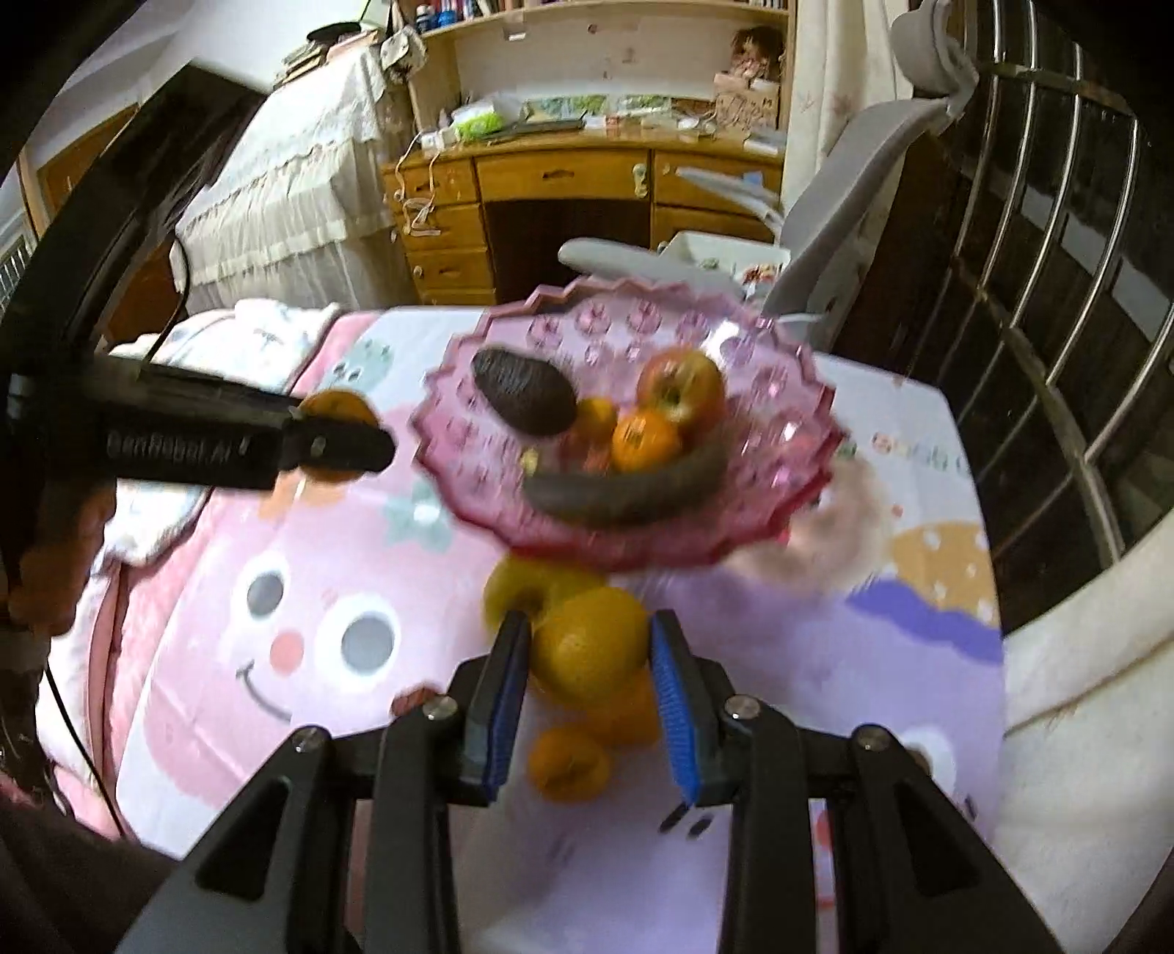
Suppose a cable pulls the yellow fruit @ (517,591) and the smaller yellowish orange @ (591,649) toward the lens at the same speed. Does the yellow fruit @ (517,591) arrive first?
No

Comparing closeness to the camera, which of these claims is accurate: the yellow fruit @ (517,591) is nearer or the smaller yellowish orange @ (591,649) is nearer?
The smaller yellowish orange is nearer

Suppose the bowl @ (785,410) and a cup placed at the exact middle of the image trade positions. Which way does the bowl @ (785,410) travel, left or right?
Left

